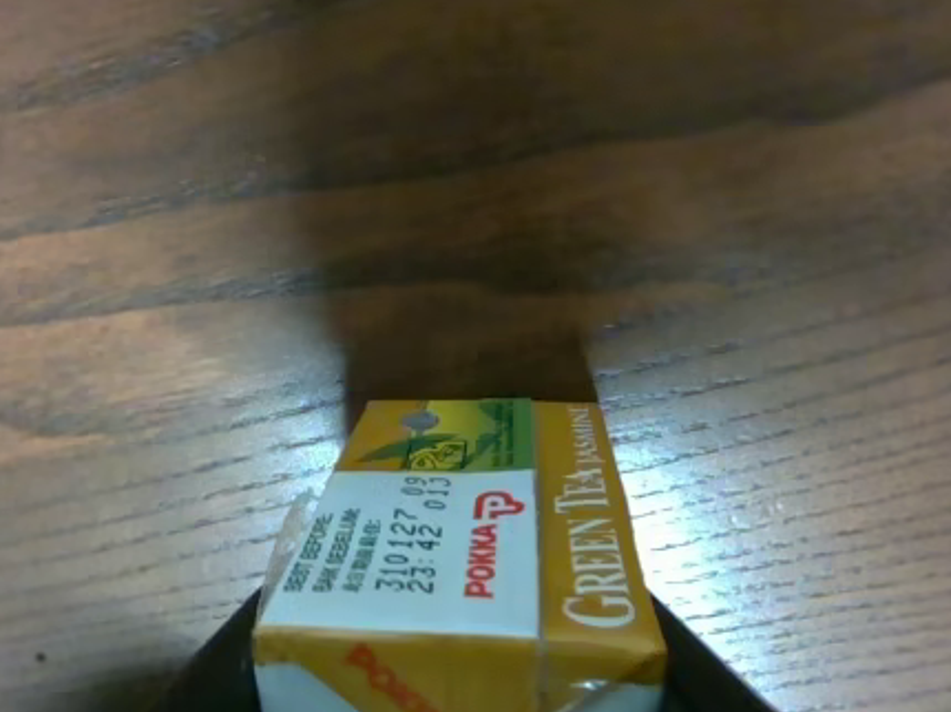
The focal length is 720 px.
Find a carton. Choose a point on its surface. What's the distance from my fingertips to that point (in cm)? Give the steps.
Where the fingertips would meet: at (433, 642), depth: about 9.5 cm
Carton: at (458, 646), depth: about 6.6 cm
Ahead = object depth - fingertip depth = 6.6 - 9.5 = -2.9 cm
Right of the fingertips: about 0.2 cm
Down from the fingertips: about -1.0 cm
Straight-line distance = sqrt(ahead^2 + right^2 + down^2) = sqrt((-2.9)^2 + 0.2^2 + (-1.0)^2) = 3.1 cm
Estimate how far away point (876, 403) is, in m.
0.110
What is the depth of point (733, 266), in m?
0.104
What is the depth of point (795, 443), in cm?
11.3
